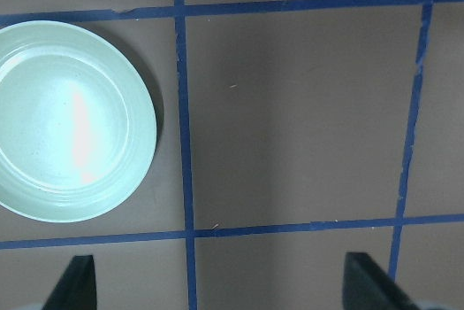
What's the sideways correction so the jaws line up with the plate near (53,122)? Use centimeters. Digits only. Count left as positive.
15.5
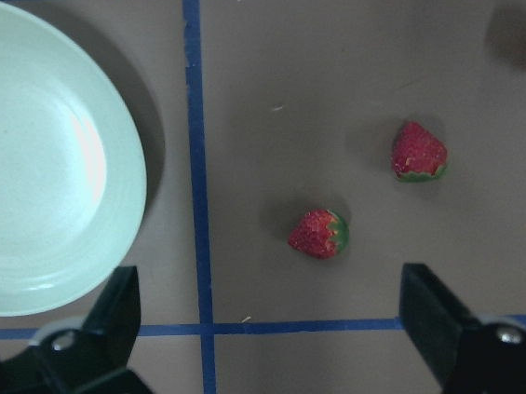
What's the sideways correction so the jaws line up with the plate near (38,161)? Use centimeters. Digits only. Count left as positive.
14.0
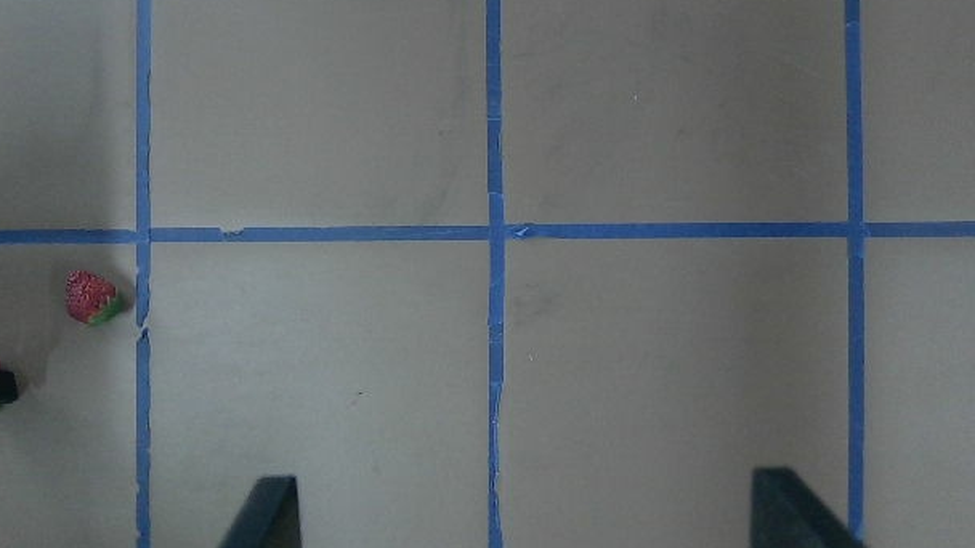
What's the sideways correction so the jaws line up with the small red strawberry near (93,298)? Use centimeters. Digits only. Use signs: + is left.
25.9
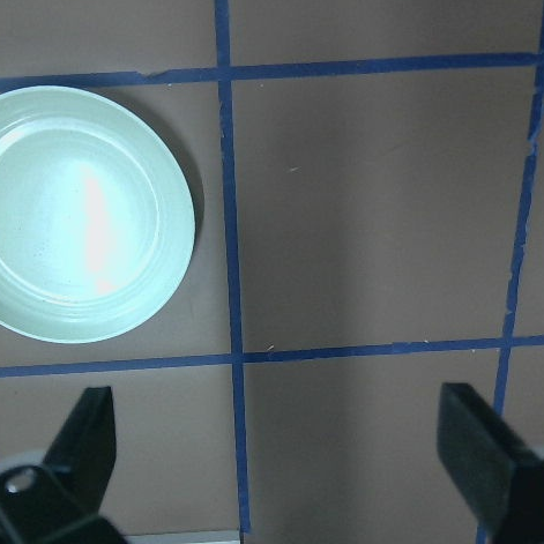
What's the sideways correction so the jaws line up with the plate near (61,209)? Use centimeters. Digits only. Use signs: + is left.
15.5
